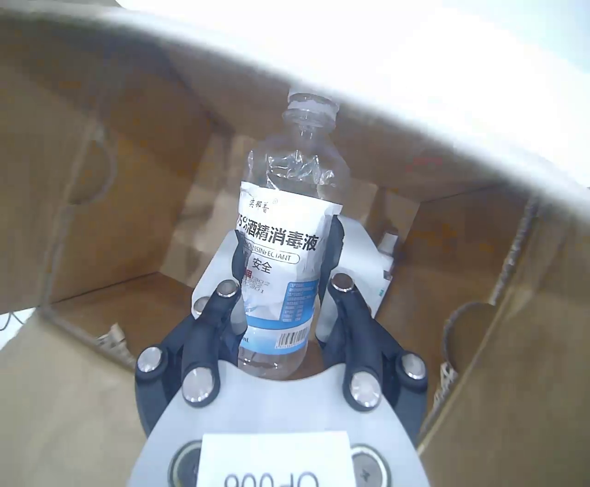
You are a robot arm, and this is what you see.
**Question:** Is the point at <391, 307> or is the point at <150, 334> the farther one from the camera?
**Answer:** the point at <391, 307>

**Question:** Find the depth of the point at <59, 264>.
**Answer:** approx. 0.165m

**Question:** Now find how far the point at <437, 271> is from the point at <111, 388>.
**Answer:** approx. 0.270m

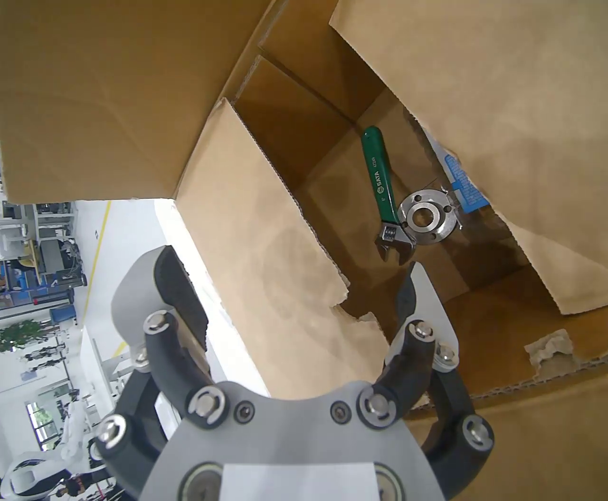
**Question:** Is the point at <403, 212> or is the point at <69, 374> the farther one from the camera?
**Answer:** the point at <69, 374>

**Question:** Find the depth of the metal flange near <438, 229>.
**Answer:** approx. 0.225m

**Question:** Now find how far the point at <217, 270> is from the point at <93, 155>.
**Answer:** approx. 0.118m

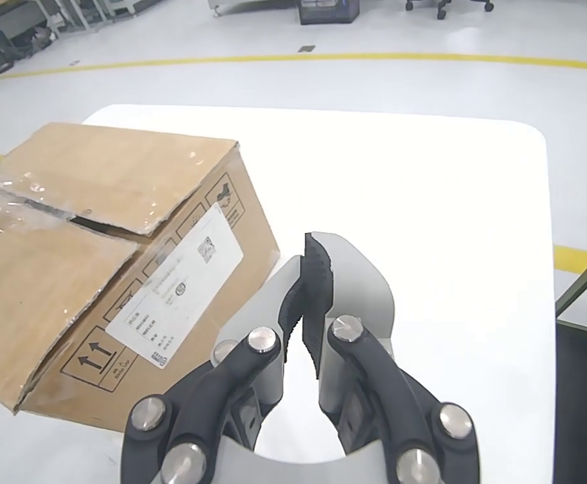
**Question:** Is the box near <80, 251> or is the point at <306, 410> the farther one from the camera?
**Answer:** the point at <306, 410>

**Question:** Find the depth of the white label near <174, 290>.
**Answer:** approx. 0.254m

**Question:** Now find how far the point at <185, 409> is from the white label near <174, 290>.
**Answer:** approx. 0.202m

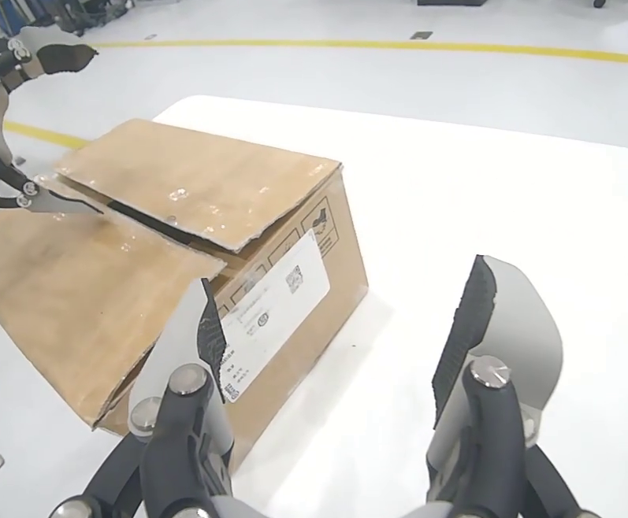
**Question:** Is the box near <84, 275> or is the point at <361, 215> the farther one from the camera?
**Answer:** the point at <361, 215>

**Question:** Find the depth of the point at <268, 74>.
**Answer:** approx. 2.416m

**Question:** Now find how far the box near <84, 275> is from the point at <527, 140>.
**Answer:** approx. 0.537m

